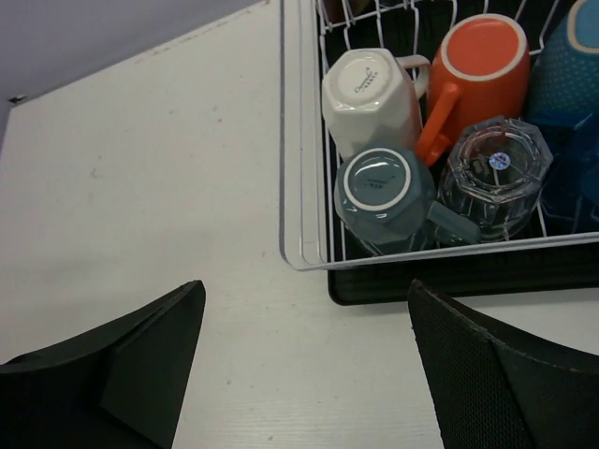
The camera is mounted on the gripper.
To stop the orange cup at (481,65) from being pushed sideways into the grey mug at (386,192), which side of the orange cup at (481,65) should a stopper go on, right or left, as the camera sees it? Left.
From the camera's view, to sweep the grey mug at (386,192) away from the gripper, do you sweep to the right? Yes.
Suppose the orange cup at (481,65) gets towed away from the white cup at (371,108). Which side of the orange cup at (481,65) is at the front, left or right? Right.
